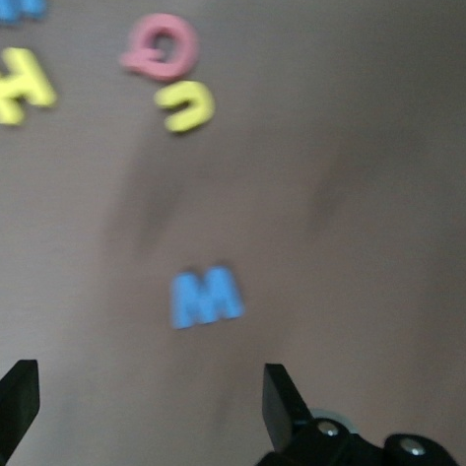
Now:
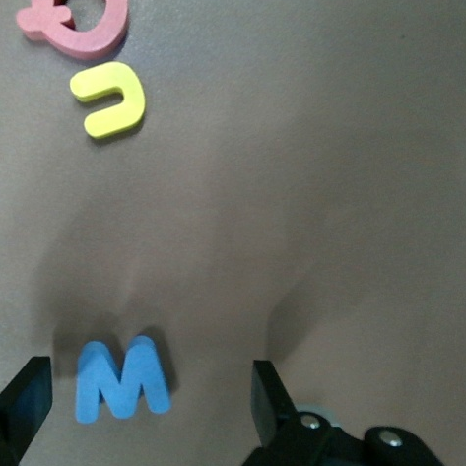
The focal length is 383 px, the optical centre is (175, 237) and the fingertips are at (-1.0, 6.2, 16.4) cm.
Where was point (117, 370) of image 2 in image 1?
[200, 290]
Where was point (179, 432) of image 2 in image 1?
[250, 333]
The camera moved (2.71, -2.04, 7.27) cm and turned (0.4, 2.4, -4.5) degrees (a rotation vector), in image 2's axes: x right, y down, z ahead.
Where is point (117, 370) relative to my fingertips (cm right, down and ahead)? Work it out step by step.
Match in image 1: (200, 290)
Lens distortion: small
Without the rotation = (200, 290) rotated by (-0.4, -2.4, 4.5) degrees = (180, 294)
Shift in y = 294 - 370 = -76 px
Pixels from centre = 294 - 237 = 57 px
Depth = (focal length * move down - pixels from centre * move ahead) / shift = (383 * (-2.04) - 57 * 7.27) / (-76) = (-781.32 - 414.39) / (-76) = -1195.71 / (-76) = 15.7 cm
Right of the camera = (x - centre x) * depth / focal length = (117 - 175) * 15.7 / 383 = -2.4 cm
Down from the camera = (y - centre y) * depth / focal length = (370 - 237) * 15.7 / 383 = 5.5 cm
From the fingertips = (right, down, depth) - fingertips = (-2.4, 5.5, 15.7) - (-1.0, 6.2, 16.4) = (-1.4, -0.7, -0.7) cm
Is that point where the fingertips would close? yes
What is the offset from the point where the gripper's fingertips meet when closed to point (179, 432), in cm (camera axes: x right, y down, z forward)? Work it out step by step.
Match in image 1: (250, 333)
Lens distortion: small
Without the rotation = (250, 333) rotated by (-0.4, -2.4, 4.5) degrees = (226, 340)
Shift in y = 340 - 432 = -92 px
Pixels from centre = 340 - 237 = 103 px
Depth = (focal length * move down - pixels from centre * move ahead) / shift = (383 * (-2.04) - 103 * 7.27) / (-92) = (-781.32 - 748.81) / (-92) = -1530.13 / (-92) = 16.6 cm
Right of the camera = (x - centre x) * depth / focal length = (179 - 175) * 16.6 / 383 = 0.2 cm
Down from the camera = (y - centre y) * depth / focal length = (432 - 237) * 16.6 / 383 = 8.5 cm
From the fingertips = (right, down, depth) - fingertips = (0.2, 8.5, 16.6) - (-1.0, 6.2, 16.4) = (1.2, 2.3, 0.2) cm
Is that point where the fingertips would close? no
